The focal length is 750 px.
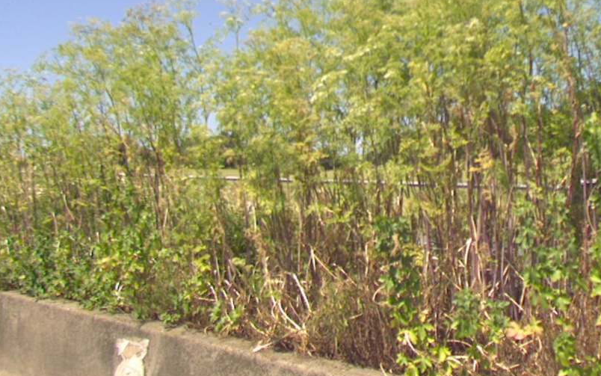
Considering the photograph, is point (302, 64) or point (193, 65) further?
point (193, 65)

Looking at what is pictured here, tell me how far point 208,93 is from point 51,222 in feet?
7.45

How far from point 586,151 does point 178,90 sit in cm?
206

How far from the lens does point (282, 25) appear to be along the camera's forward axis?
395 cm

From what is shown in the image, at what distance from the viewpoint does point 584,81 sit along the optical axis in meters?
3.23

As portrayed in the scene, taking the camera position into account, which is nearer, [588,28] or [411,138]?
[411,138]

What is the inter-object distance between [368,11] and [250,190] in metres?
1.26

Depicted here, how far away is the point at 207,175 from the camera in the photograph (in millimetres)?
3633

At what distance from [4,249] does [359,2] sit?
324cm

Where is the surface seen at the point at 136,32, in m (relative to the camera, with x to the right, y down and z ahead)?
(-1.04, -0.97, 4.91)

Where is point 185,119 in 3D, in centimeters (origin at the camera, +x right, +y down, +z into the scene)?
(-62, -37, 420)

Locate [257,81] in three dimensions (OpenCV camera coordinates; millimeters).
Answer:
(-185, -459, 3345)

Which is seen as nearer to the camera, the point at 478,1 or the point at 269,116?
the point at 478,1

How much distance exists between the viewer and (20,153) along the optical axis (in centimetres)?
558

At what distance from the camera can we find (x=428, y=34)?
3027 mm

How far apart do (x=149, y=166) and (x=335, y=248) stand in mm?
1223

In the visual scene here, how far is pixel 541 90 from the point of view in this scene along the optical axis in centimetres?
283

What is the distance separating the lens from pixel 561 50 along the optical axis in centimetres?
310

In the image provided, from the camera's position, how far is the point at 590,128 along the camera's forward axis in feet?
9.25

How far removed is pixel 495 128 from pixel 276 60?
46.0 inches

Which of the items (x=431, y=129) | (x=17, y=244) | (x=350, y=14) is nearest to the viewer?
(x=431, y=129)

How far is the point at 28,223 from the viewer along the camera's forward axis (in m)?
5.13

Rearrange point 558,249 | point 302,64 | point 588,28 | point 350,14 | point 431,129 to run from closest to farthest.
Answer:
point 431,129
point 588,28
point 302,64
point 558,249
point 350,14
